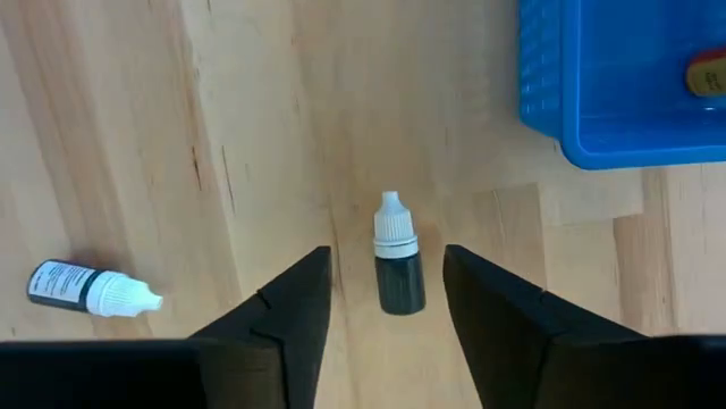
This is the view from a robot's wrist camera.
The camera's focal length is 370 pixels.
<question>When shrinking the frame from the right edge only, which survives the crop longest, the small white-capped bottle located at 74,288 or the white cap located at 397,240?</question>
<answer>the small white-capped bottle</answer>
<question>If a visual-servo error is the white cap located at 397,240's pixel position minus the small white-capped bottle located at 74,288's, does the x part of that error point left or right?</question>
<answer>right</answer>
